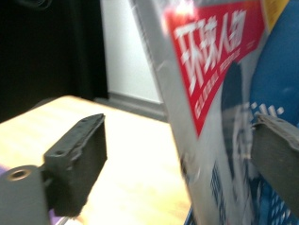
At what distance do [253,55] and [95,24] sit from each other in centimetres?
141.9

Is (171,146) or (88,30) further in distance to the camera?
(88,30)

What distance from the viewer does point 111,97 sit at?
6.203 ft

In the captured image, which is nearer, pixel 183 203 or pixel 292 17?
pixel 292 17

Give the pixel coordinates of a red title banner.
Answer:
[207,56]

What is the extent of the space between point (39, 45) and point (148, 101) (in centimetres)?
87.3

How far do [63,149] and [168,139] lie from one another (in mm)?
363

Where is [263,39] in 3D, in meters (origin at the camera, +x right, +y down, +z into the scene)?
(0.127, -0.081, 0.219)

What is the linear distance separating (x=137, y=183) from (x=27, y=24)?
1422 mm

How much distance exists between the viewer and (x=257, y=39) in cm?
20.6

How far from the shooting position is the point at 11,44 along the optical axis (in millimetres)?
1300

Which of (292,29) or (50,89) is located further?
(50,89)

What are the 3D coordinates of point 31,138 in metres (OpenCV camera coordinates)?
(-0.244, 0.054, 0.437)

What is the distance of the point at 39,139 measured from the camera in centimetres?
43.4

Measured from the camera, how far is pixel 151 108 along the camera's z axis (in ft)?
5.664

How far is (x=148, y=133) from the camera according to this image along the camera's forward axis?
1.445 feet

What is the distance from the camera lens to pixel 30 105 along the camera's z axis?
1.541 meters

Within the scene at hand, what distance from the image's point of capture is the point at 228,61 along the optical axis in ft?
0.469
